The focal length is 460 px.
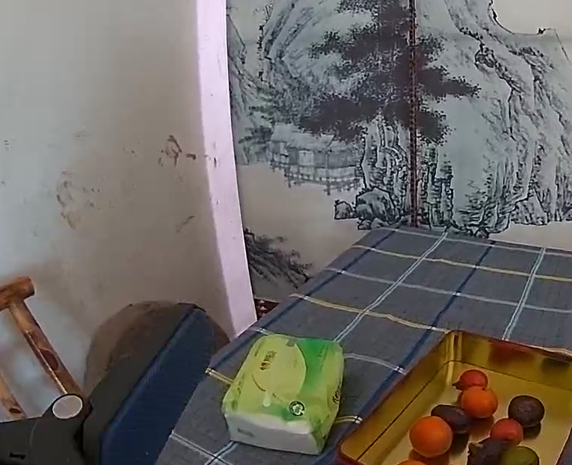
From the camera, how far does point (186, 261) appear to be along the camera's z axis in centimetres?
126.4

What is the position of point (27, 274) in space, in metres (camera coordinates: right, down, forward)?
(-0.560, 0.104, 0.873)

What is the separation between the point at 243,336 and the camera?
0.644 meters

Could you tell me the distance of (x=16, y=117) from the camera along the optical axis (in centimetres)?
80.1

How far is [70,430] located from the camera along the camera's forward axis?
7.3cm

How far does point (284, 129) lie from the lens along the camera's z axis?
1.131 meters

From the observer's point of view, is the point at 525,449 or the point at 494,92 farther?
the point at 494,92

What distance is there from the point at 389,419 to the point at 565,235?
0.689 metres

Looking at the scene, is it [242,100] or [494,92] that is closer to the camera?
[494,92]

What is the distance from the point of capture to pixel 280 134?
1143 mm

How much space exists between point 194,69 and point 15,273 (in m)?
0.695

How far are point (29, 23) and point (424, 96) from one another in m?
0.865

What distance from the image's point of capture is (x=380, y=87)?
3.182ft

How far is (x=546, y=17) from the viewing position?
29.18 inches

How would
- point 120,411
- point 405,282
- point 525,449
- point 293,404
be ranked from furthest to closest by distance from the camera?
point 405,282 > point 293,404 > point 525,449 > point 120,411

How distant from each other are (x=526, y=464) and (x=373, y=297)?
0.405m

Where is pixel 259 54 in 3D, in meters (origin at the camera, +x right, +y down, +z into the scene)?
(-0.079, -0.434, 1.092)

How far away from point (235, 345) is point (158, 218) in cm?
63.3

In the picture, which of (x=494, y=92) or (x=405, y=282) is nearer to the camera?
(x=405, y=282)

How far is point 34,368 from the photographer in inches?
34.80

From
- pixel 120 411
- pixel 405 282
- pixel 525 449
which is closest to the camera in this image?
pixel 120 411

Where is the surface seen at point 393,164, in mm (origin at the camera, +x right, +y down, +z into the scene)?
(243, -155, 1020)

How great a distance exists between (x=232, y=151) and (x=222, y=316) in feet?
1.641
